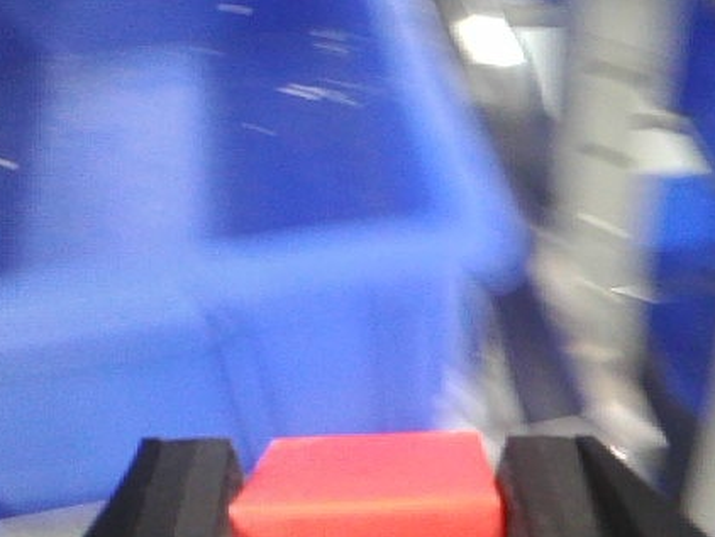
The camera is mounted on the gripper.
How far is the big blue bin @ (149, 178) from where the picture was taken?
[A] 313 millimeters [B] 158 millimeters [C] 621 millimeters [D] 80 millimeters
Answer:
C
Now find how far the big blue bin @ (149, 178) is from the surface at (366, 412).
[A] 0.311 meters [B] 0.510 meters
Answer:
A
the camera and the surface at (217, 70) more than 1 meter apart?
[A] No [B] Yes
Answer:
A
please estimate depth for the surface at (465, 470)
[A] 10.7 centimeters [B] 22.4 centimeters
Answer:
A
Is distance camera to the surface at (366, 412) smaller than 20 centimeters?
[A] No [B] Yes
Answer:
A
